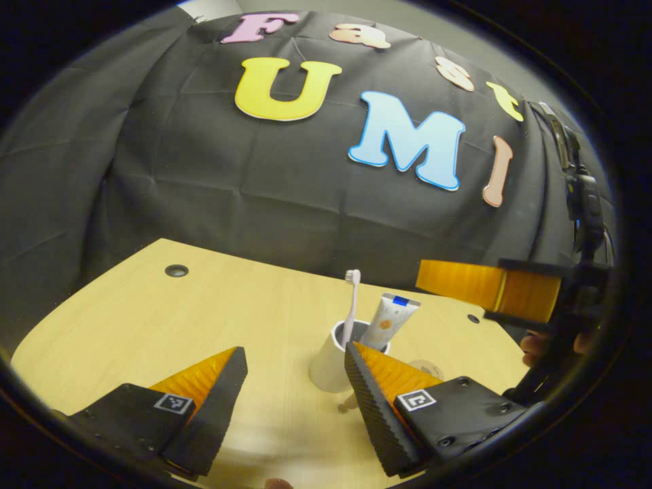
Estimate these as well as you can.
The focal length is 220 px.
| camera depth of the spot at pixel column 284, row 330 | 44 centimeters |
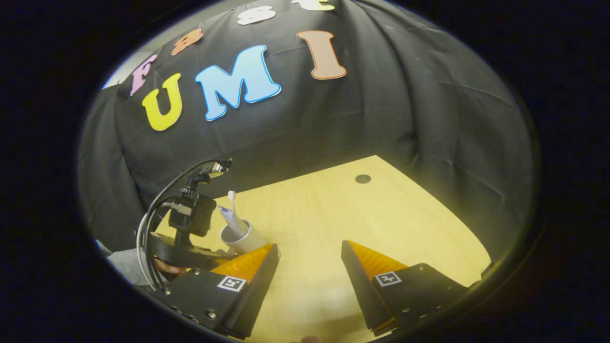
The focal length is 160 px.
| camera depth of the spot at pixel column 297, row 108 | 54 centimeters |
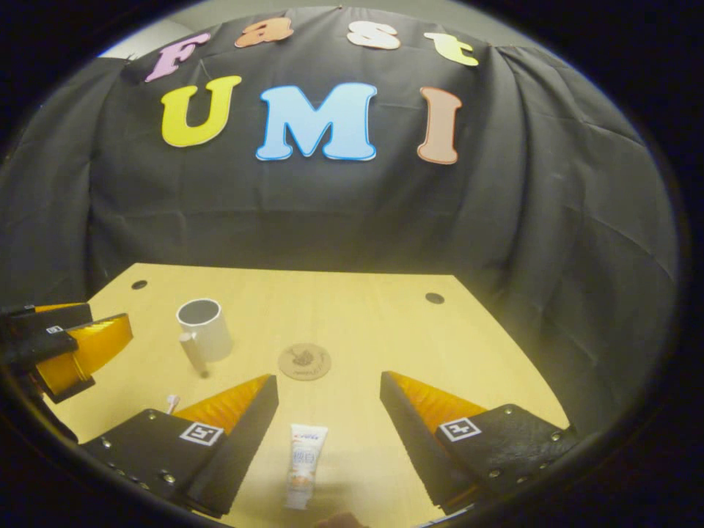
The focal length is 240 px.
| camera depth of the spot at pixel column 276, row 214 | 69 centimeters |
